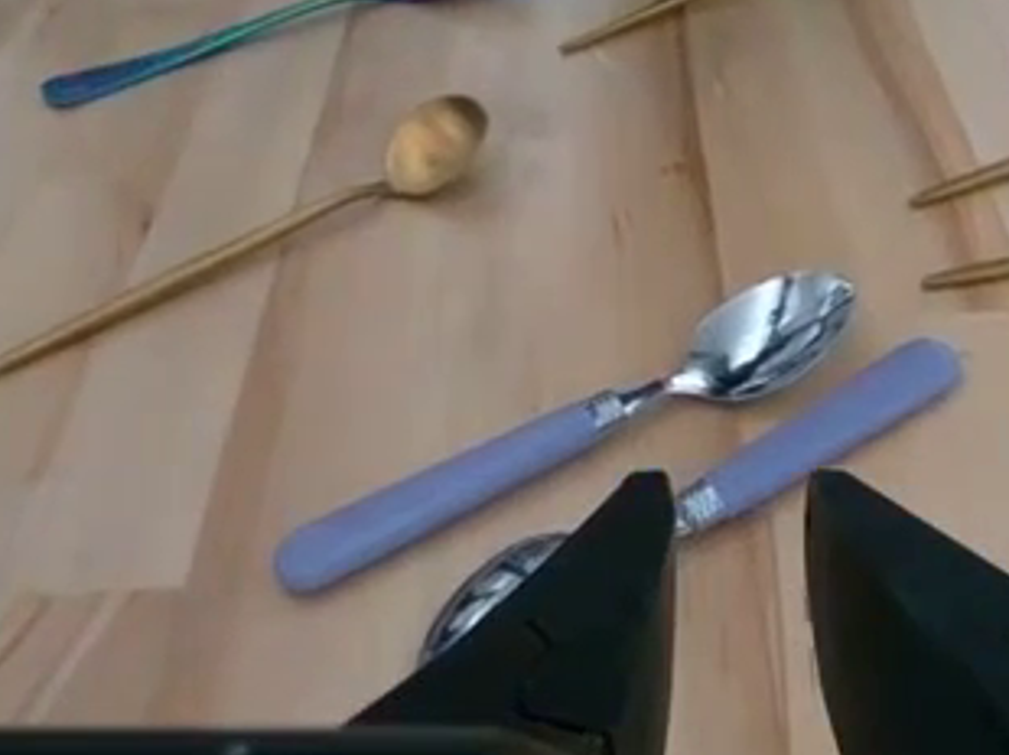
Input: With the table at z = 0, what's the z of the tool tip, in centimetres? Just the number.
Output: 13.5
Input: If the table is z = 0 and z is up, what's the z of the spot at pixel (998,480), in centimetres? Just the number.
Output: 0.0
